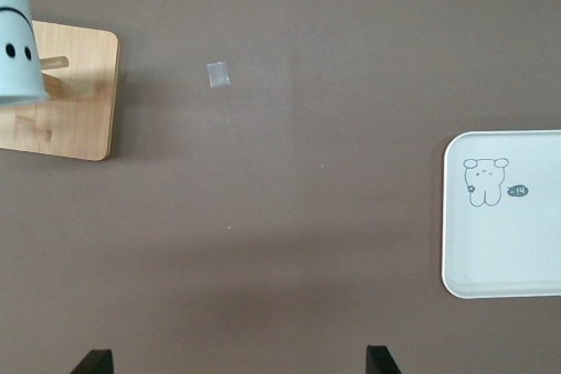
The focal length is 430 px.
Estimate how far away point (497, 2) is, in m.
0.531
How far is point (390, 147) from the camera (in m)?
0.548
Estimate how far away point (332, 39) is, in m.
0.532
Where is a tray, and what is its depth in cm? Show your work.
Location: (532, 196)
Opposite edges: (530, 131), (530, 295)
Apparent size = 295 - 131 = 164 px
True size ≈ 21.8 cm
Depth = focal length × true size / apparent size = 430 × 21.8 / 164 = 57.2 cm
